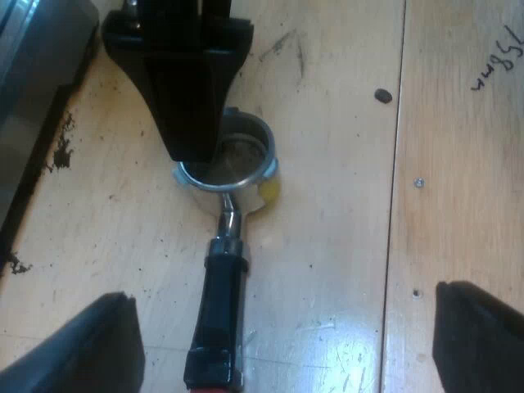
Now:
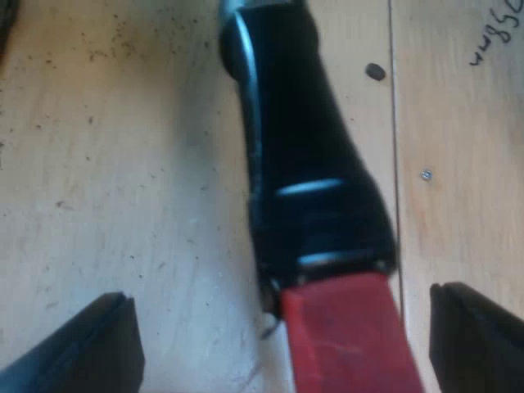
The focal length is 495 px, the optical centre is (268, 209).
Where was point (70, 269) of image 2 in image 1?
[113, 248]
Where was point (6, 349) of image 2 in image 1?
[56, 306]
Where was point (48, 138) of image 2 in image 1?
[108, 147]
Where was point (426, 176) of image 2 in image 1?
[419, 184]
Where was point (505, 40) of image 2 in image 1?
[508, 68]
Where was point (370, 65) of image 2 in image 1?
[379, 90]
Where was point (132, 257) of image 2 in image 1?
[161, 240]
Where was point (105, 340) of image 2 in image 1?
on the gripper
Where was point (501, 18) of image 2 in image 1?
[506, 49]
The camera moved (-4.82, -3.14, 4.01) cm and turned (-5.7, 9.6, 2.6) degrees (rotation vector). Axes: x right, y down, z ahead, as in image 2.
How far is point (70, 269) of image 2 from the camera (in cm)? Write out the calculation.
Same point in image 1: (113, 248)
Lens distortion: small
Corrected for the turn = (113, 248) rotated by (5.7, -9.6, -2.6) degrees = (18, 209)
Disparity in y = 209 - 269 = -60 px
Pixels from centre = 209 - 209 = 0 px
Depth = (focal length * move down - pixels from centre * move ahead) / disparity = (495 * (-3.14) - 0 * 4.01) / (-60) = (-1554.3 - 0) / (-60) = -1554.3 / (-60) = 25.9 cm
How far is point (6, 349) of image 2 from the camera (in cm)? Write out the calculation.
Same point in image 1: (56, 306)
Lens distortion: small
Corrected for the turn = (56, 306) rotated by (5.7, -9.6, -2.6) degrees = (-42, 274)
Disparity in y = 274 - 349 = -75 px
Pixels from centre = 274 - 209 = 65 px
Depth = (focal length * move down - pixels from centre * move ahead) / disparity = (495 * (-3.14) - 65 * 4.01) / (-75) = (-1554.3 - 260.65) / (-75) = -1814.95 / (-75) = 24.2 cm
